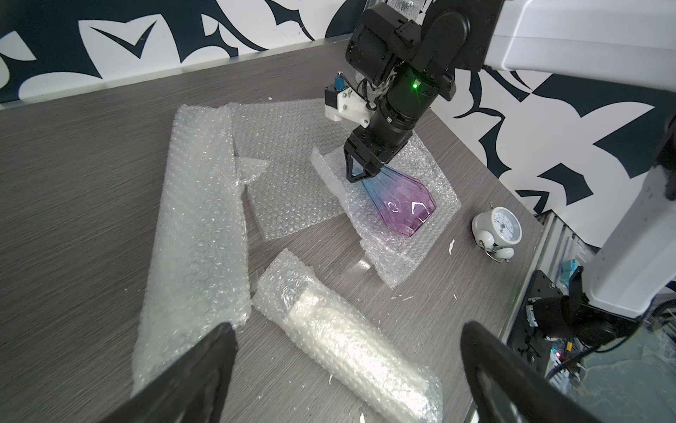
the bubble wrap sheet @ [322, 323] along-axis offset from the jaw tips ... 12.3cm.
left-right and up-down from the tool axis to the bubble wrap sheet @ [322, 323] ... Left by 2.5cm, down by 15.2cm.
